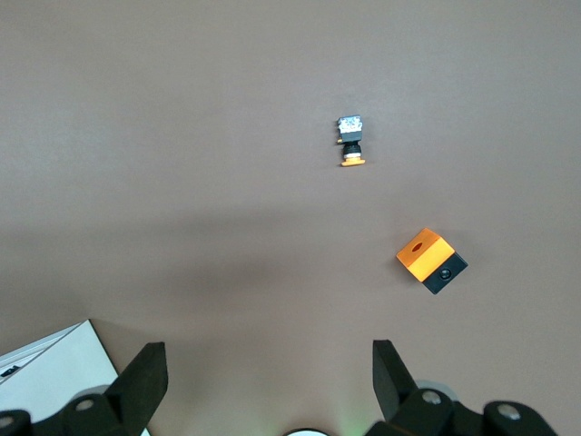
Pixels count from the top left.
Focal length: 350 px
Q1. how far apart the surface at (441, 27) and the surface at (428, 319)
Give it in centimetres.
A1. ~49.1 cm

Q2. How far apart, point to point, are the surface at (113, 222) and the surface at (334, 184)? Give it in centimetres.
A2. approx 40.0 cm

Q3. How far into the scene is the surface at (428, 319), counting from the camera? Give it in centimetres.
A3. It's about 63.6 cm away.

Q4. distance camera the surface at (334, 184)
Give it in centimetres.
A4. Approximately 60.0 cm.

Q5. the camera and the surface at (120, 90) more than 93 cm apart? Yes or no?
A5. No

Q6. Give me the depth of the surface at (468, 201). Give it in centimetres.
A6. Roughly 59.4 cm.

